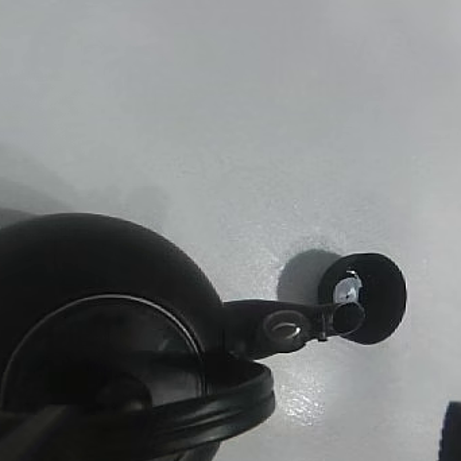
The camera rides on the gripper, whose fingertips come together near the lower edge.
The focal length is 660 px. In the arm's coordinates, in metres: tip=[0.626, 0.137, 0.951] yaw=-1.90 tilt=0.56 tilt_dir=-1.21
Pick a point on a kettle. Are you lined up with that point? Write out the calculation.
Kettle: pixel (59, 375)
Going straight down, the gripper lands at: (103, 366)
Offset right in the image ≈ -0.013 m
Offset up in the image ≈ -0.001 m
Image right, in the arm's axes = (cos(yaw), sin(yaw)) = (cos(-1.90), sin(-1.90)) = (-0.323, -0.946)
Image up, in the arm's axes = (-sin(yaw), cos(yaw)) = (0.946, -0.323)
Move = offset right × image right + offset up × image up = -0.013 × (-0.323, -0.946) + (-0.001) × (0.946, -0.323) = (0.003, 0.013) m
New position = tip + move = (0.626, 0.137) + (0.003, 0.013) = (0.629, 0.150) m
Length of the move = √(0.003² + 0.013²) = 0.013 m
Lined up (within 0.02 m)? 0.013 < 0.02, so yes
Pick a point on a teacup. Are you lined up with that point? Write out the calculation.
Teacup: pixel (368, 298)
Going straight down, the gripper lands at: (103, 366)
Offset right in the image ≈ 0.164 m
Offset up in the image ≈ 0.018 m
Image right, in the arm's axes = (cos(yaw), sin(yaw)) = (cos(-1.90), sin(-1.90)) = (-0.323, -0.946)
Image up, in the arm's axes = (-sin(yaw), cos(yaw)) = (0.946, -0.323)
Move = offset right × image right + offset up × image up = 0.164 × (-0.323, -0.946) + 0.018 × (0.946, -0.323) = (-0.036, -0.161) m
New position = tip + move = (0.626, 0.137) + (-0.036, -0.161) = (0.590, -0.024) m
Length of the move = √((-0.036)² + (-0.161)²) = 0.165 m
Lined up (within 0.02 m)? 0.165 ≥ 0.02, so no
